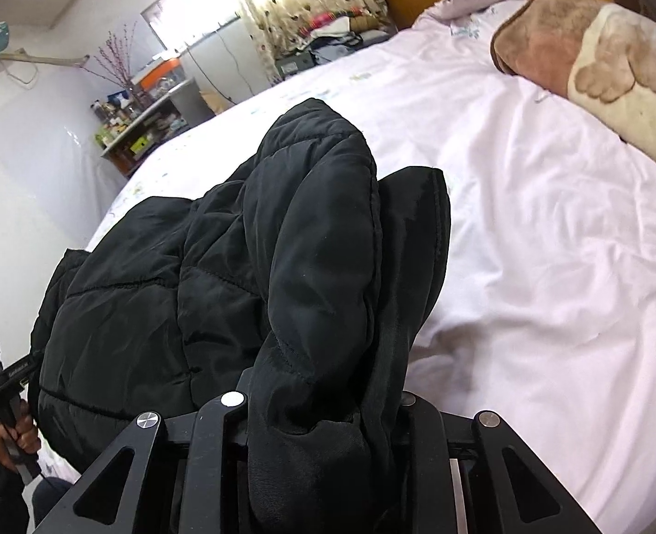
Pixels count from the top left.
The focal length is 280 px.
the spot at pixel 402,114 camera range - 448 millimetres
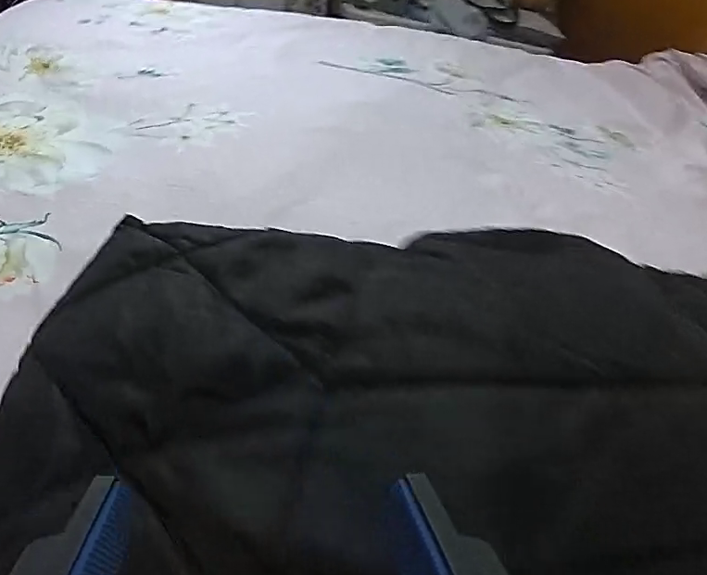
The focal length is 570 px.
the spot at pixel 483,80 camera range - 855 millimetres
